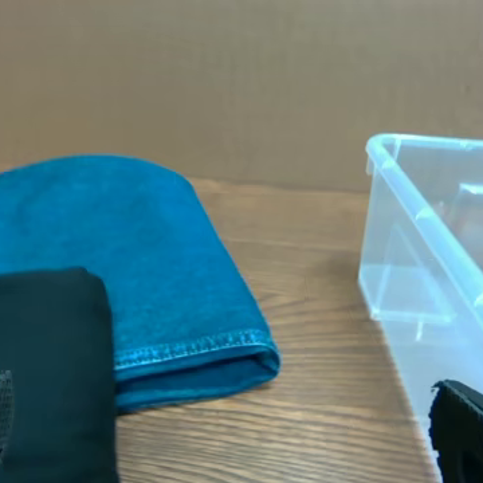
the black cloth near <23, 322> side-to-side offset from the jaws (cm): left: 10.7
tool tip to the blue cloth near <101, 213> (cm): 32.7
camera-to-black cloth near <23, 322> distance (cm): 23.7
